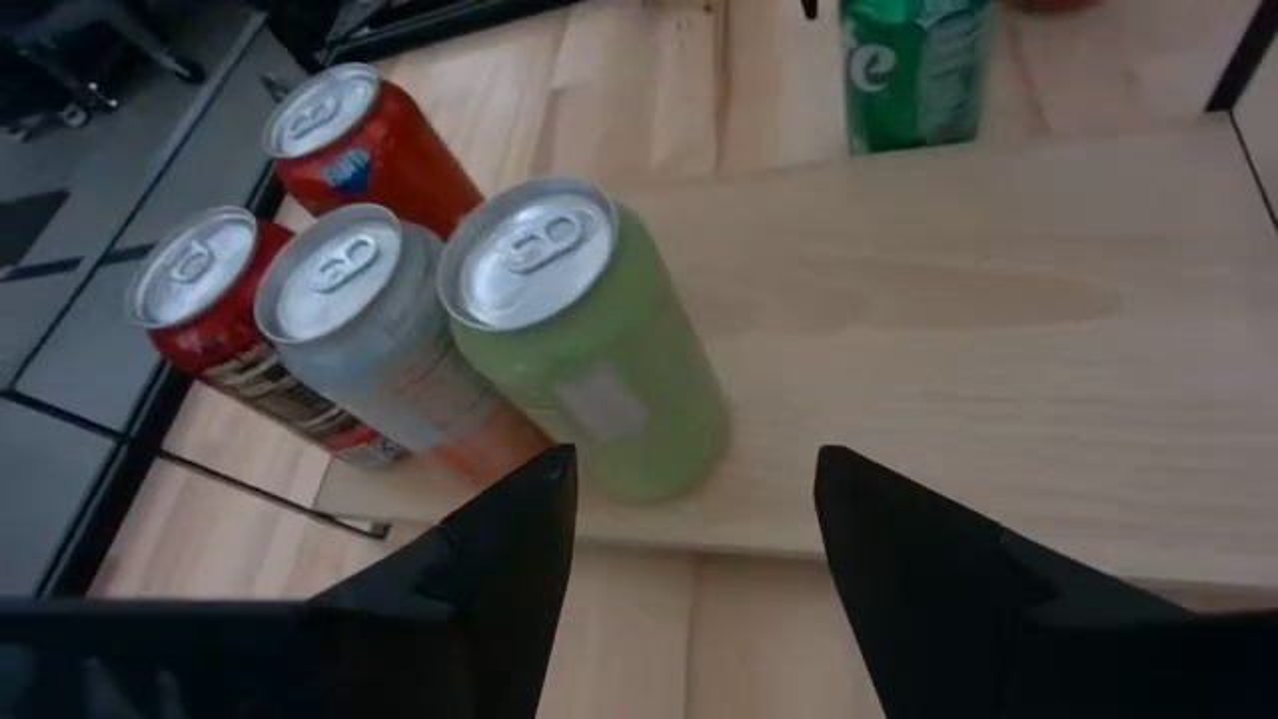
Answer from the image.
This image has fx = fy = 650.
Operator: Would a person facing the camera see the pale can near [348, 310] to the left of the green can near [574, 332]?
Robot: No.
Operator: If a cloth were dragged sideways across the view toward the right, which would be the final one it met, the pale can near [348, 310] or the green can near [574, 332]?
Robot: The green can.
